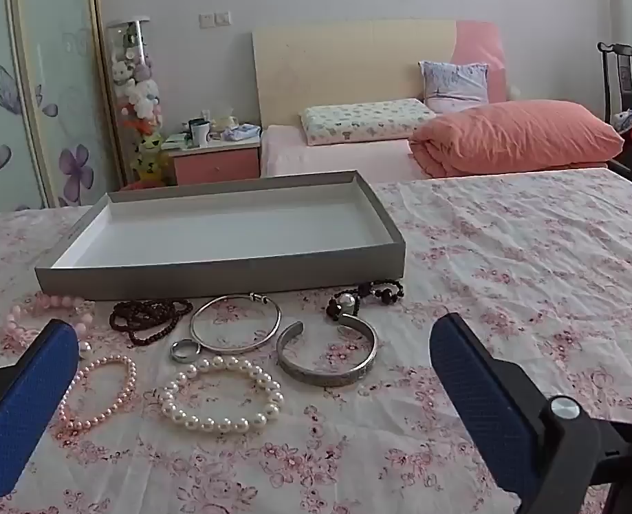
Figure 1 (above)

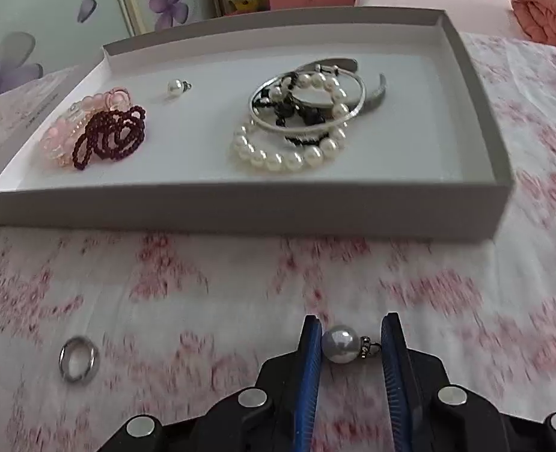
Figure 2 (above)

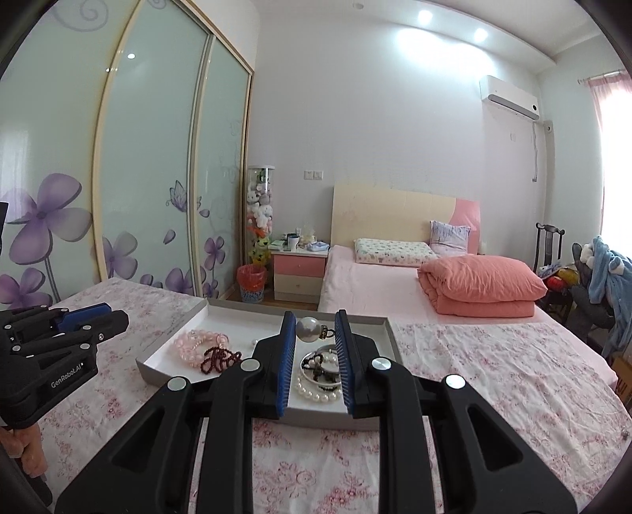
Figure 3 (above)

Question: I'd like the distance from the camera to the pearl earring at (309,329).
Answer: ~0.12 meters

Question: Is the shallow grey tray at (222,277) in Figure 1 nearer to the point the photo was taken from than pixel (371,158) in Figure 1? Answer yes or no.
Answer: Yes

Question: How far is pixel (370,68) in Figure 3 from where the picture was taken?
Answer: ~1.84 meters

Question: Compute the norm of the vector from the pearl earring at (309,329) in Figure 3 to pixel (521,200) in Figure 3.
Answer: ~2.99 meters

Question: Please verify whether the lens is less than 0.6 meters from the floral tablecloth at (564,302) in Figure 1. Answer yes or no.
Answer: Yes

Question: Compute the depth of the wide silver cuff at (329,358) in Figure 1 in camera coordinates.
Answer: ~0.28 meters

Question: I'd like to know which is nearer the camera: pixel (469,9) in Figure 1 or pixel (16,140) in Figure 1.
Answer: Pixel (16,140) in Figure 1

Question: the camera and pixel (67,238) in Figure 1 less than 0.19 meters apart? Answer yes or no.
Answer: No

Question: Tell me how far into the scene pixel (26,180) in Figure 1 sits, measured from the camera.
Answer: ~1.35 meters

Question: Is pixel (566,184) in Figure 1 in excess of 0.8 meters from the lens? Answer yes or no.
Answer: No

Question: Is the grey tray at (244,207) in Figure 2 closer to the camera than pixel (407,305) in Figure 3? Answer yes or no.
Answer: Yes

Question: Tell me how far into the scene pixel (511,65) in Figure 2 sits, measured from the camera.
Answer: ~0.23 meters

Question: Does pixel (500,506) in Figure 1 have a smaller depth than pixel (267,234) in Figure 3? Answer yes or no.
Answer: Yes

